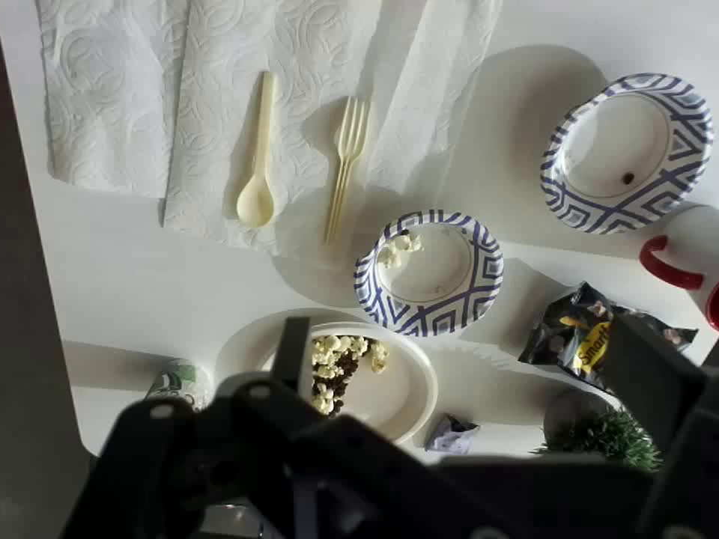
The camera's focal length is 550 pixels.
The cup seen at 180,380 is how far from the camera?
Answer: 621 mm
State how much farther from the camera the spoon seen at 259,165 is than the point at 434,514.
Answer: 435 mm
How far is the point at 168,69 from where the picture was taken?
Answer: 467 mm
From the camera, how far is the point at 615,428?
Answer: 615 mm
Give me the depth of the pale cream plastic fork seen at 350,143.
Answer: 498 mm
